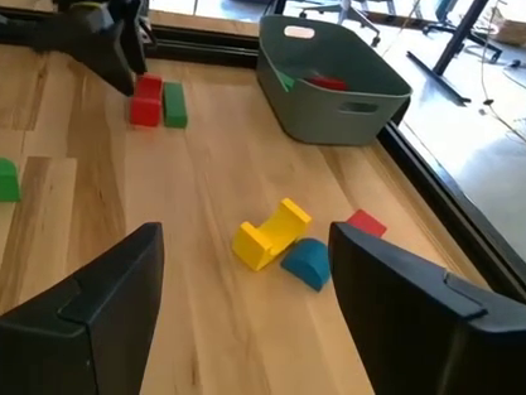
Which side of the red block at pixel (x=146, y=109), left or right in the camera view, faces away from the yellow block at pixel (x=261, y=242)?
Left
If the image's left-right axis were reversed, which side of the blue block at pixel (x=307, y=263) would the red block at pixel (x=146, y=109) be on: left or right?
Right
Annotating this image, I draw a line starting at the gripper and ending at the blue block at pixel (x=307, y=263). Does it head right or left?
Right
